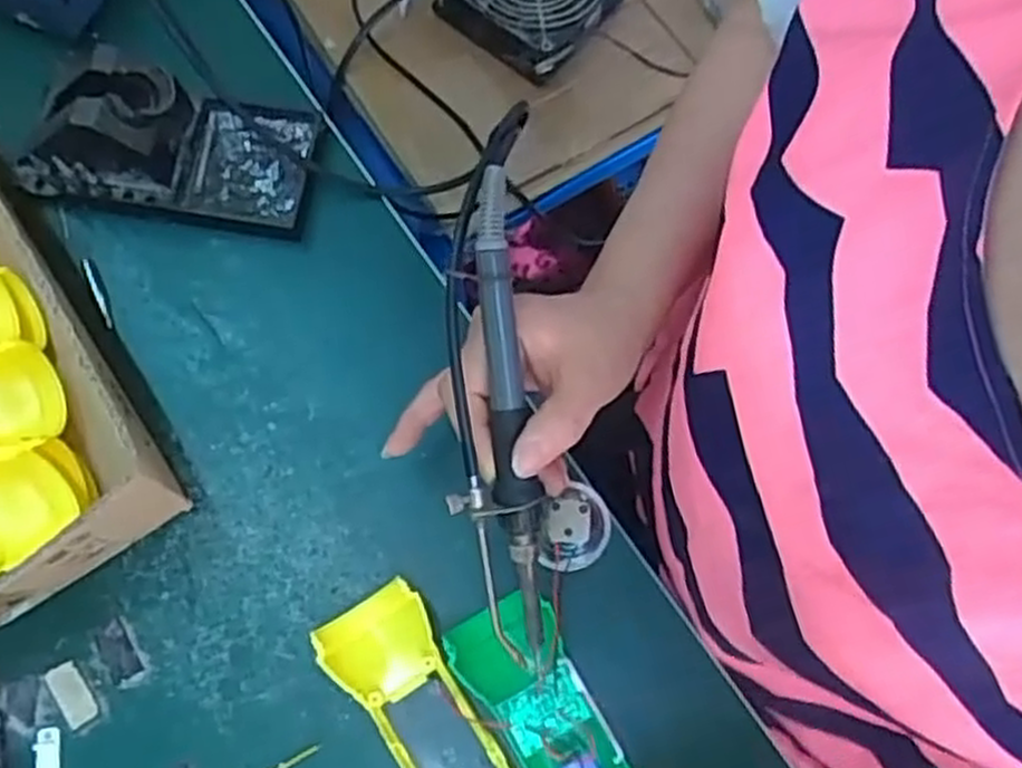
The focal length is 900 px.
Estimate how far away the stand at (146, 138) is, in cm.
47.6
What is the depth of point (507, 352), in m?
0.357
